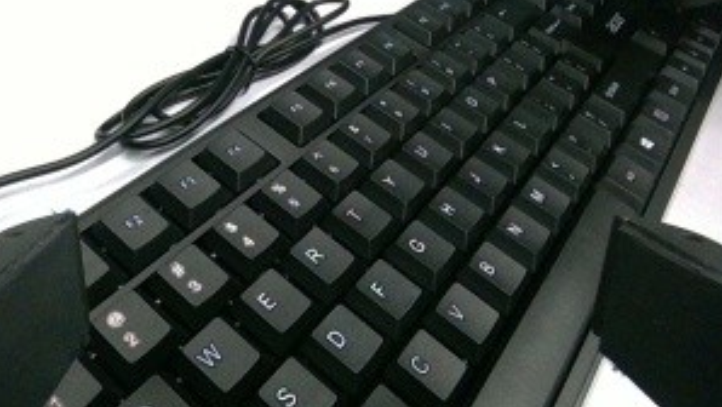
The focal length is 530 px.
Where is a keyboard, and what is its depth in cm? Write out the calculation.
Position in the image: (340, 265)
Edges: (176, 152), (586, 333)
Span in the image = √((586 − 176)² + (333 − 152)²) = 448 px
Physical span ≈ 12.7 cm
Distance from the camera = focal length × physical span / span in the image = 530 × 12.7 / 448 = 15.0 cm
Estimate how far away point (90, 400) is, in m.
0.109
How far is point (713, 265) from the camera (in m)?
0.065
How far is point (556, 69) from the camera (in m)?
0.220
